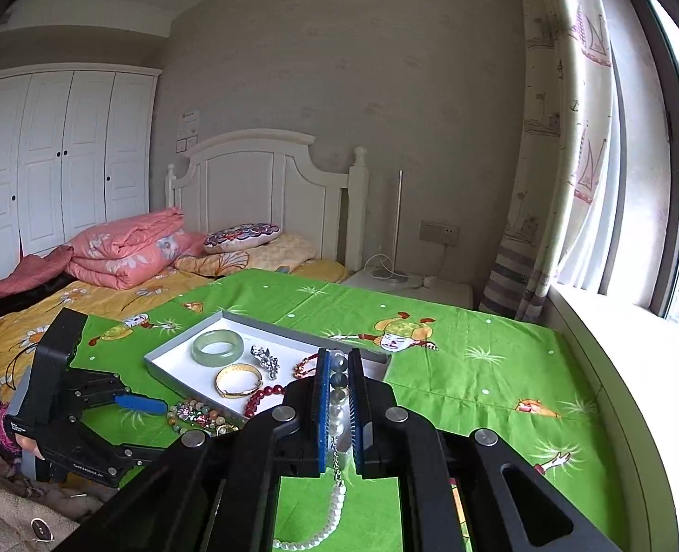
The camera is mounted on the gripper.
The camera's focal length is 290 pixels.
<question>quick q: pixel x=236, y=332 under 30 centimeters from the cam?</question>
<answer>No.</answer>
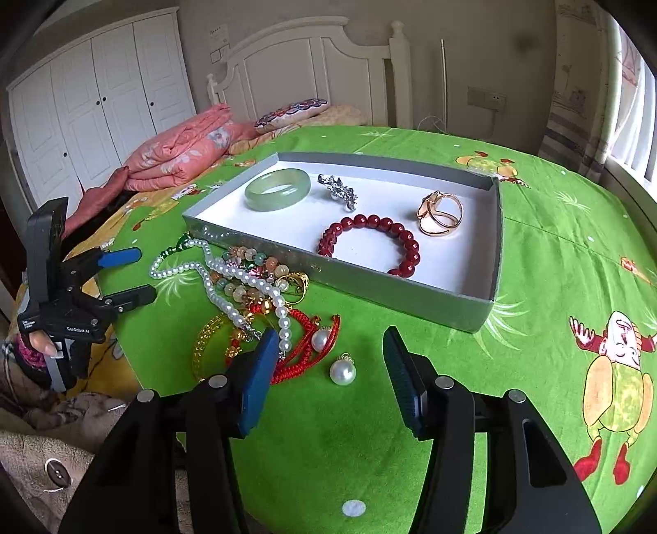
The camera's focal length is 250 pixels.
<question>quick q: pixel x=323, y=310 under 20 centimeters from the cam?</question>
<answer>Yes.</answer>
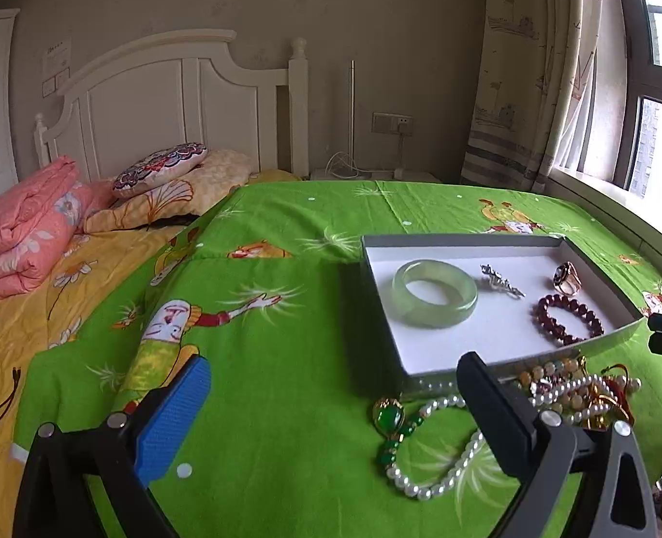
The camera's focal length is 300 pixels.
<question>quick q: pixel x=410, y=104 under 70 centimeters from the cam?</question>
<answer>No.</answer>
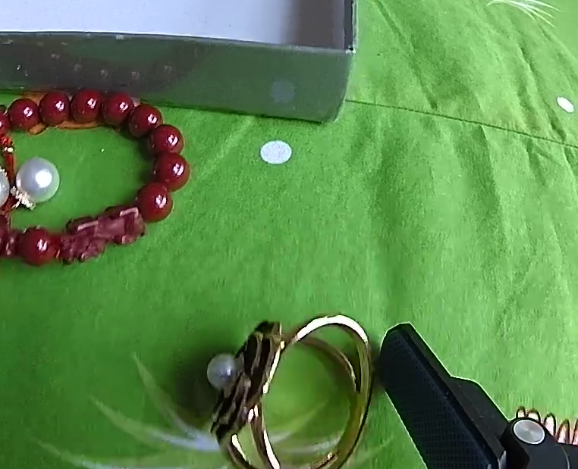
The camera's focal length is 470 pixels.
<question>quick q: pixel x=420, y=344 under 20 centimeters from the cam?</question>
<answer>Yes.</answer>
